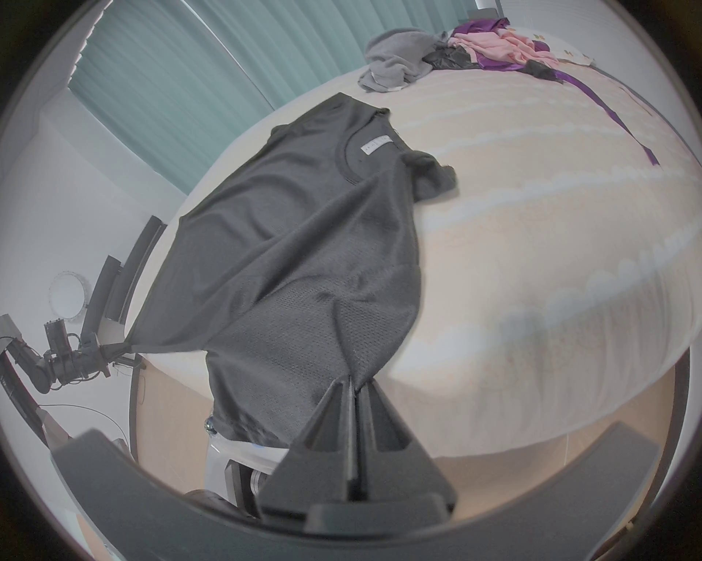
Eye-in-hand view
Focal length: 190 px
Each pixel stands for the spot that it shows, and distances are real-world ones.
Q1. how far the spot at pixel column 386, row 133 from the spot at pixel column 474, row 227
Use a full sentence.
A1. Going straight from the spot at pixel column 386, row 133 to the spot at pixel column 474, row 227 covers 15.8 centimetres.

Q2. As seen in the photo, which lies farther from the camera: the spot at pixel column 357, row 306 or the spot at pixel column 386, row 133? Use a full sentence.
A2. Given the spot at pixel column 357, row 306 and the spot at pixel column 386, row 133, the farther one from the lens is the spot at pixel column 386, row 133.

Q3. If you measured straight from the spot at pixel column 233, row 297 to the spot at pixel column 316, row 354 with a ruler, what would you get? Use a full sentence.
A3. The direct distance between the spot at pixel column 233, row 297 and the spot at pixel column 316, row 354 works out to 10.2 centimetres.

Q4. Tell me how far into the scene the spot at pixel column 508, row 295 sits, measured from the camera. Use a full sentence.
A4. From the viewpoint of this photo, the spot at pixel column 508, row 295 is 7.7 centimetres away.

Q5. The spot at pixel column 233, row 297 closer than the spot at pixel column 316, row 354? Yes or no?
A5. No

Q6. Distance between the spot at pixel column 357, row 306 and the spot at pixel column 442, row 263 please
Reply in plain English.
A6. Straight-line distance, the spot at pixel column 357, row 306 to the spot at pixel column 442, row 263: 5.3 centimetres.

Q7. please estimate depth for the spot at pixel column 442, row 263
Use a full sentence.
A7. In camera coordinates, the spot at pixel column 442, row 263 has a depth of 9.8 centimetres.

